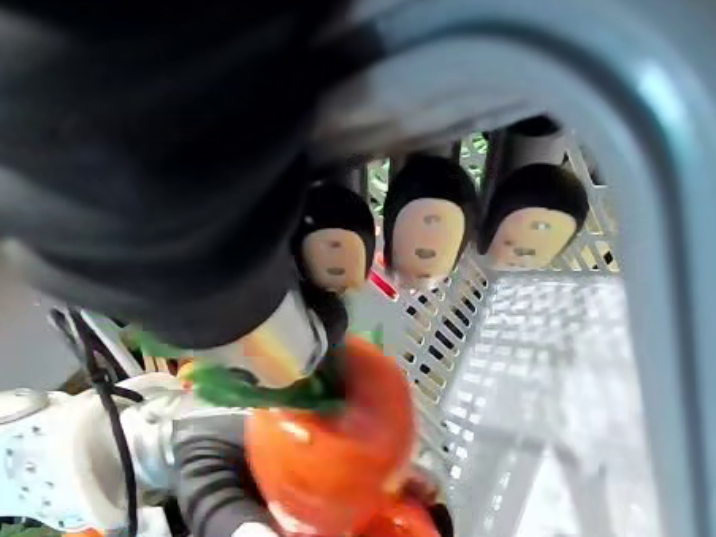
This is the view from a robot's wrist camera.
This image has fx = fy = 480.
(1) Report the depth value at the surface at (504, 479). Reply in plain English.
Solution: About 32.5 cm.
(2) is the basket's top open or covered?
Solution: open
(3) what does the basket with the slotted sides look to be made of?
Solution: plastic
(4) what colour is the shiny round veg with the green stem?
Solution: orange-red
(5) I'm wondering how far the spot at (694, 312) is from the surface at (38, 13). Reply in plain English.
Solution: It's about 7.6 cm.
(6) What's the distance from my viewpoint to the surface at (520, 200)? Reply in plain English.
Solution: The surface at (520, 200) sits about 8.9 cm away.
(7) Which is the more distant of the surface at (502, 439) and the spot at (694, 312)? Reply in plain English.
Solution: The surface at (502, 439) is further away.
